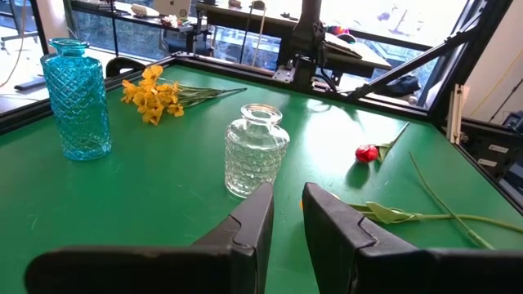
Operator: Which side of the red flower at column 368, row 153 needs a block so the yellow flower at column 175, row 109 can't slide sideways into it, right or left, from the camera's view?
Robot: left
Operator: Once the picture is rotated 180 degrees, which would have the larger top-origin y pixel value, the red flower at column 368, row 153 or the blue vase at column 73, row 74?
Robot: the blue vase
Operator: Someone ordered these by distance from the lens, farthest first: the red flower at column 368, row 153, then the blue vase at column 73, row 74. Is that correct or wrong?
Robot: correct
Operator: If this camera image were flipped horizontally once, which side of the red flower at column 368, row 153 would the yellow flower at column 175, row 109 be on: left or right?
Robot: right
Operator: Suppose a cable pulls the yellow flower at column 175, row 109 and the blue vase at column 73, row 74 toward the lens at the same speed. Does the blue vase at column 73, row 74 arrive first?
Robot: yes
